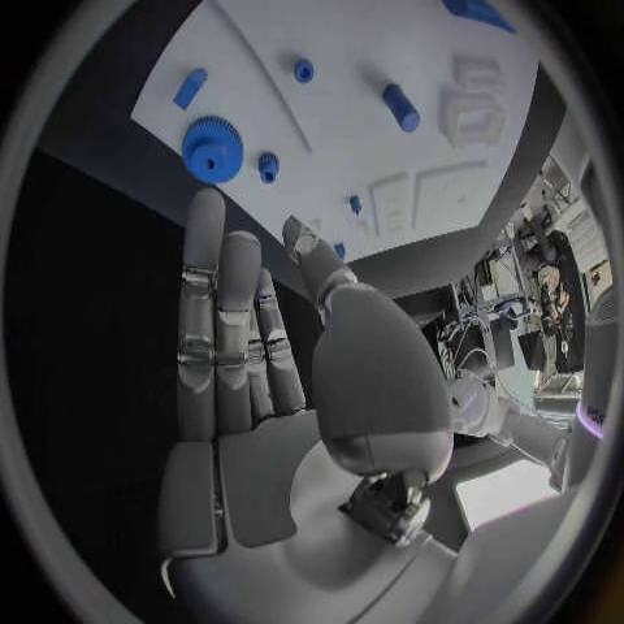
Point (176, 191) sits 16.4 cm from the camera.
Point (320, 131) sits 13.0 cm from the camera.
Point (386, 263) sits 39.8 cm from the camera.
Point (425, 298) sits 121.2 cm from the camera.
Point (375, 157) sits 15.5 cm from the camera.
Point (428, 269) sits 44.0 cm from the camera.
